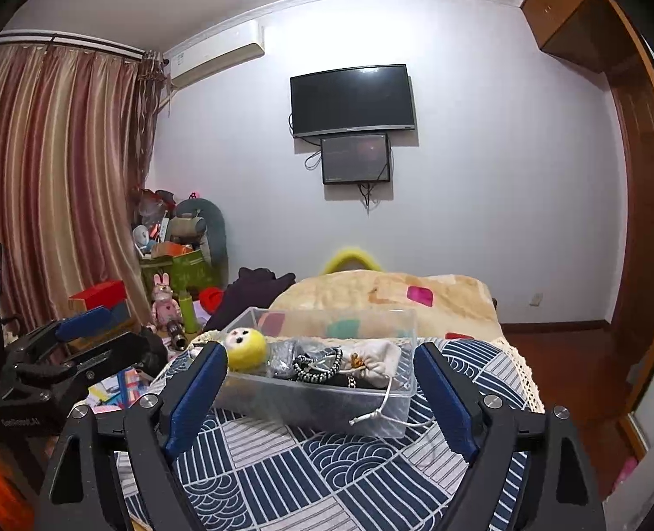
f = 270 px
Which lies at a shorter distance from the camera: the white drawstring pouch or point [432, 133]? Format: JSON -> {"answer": "white drawstring pouch"}
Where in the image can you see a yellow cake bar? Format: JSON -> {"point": null}
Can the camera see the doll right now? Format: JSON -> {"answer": true}
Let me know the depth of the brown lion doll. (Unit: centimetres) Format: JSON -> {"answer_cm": null}
